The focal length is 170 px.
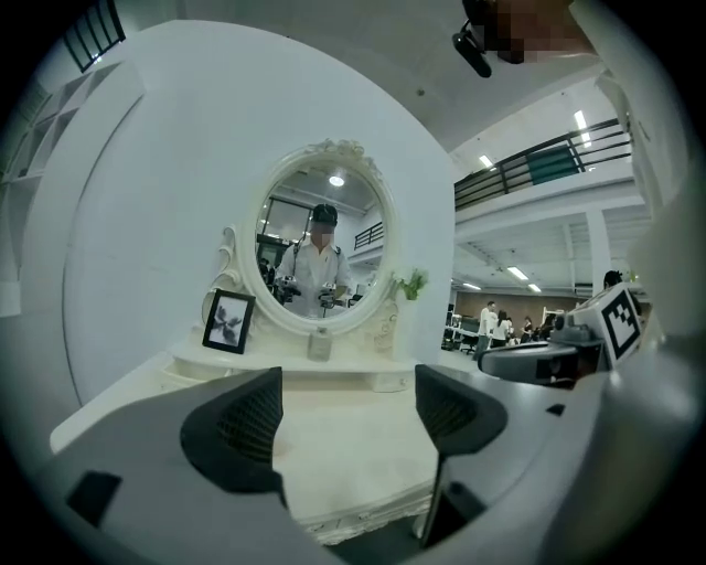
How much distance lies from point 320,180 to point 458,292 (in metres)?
5.987

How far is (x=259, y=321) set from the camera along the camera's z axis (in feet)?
1.476

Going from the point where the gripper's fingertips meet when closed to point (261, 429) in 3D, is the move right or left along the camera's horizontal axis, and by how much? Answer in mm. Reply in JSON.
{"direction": "left", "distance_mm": 49}

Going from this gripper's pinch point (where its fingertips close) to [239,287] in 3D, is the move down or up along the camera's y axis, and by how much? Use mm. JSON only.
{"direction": "up", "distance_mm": 45}

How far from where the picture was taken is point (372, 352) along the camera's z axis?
1.920ft

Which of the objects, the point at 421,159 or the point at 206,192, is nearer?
the point at 206,192

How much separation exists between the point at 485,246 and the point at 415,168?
11.887 ft

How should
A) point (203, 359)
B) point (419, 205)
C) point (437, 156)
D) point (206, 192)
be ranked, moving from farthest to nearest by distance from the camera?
point (437, 156) → point (419, 205) → point (206, 192) → point (203, 359)

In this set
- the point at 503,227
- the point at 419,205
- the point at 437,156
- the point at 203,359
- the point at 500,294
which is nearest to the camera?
the point at 203,359

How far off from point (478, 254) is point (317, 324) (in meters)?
4.340

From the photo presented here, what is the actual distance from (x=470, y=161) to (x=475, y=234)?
277.0cm

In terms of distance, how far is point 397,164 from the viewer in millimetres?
651

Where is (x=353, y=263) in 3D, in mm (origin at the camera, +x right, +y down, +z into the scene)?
(5, -79, 612)

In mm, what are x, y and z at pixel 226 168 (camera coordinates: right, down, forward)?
(-409, -380, 400)

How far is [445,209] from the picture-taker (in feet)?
2.658

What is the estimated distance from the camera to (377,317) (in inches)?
23.15

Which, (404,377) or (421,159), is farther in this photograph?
(421,159)

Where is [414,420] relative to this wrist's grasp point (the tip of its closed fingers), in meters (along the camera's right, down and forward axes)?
(0.153, 0.302, 0.238)

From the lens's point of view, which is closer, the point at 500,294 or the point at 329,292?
the point at 329,292

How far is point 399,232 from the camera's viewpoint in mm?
624

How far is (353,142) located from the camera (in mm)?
515

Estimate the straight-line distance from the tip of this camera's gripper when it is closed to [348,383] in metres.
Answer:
0.478

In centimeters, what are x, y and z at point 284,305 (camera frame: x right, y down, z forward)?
(-21.5, 6.5, 50.2)

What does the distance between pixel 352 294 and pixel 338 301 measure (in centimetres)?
6.0

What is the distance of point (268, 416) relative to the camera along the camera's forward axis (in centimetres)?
6.2

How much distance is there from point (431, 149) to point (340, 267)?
950mm

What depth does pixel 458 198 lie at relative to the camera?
2.861 metres
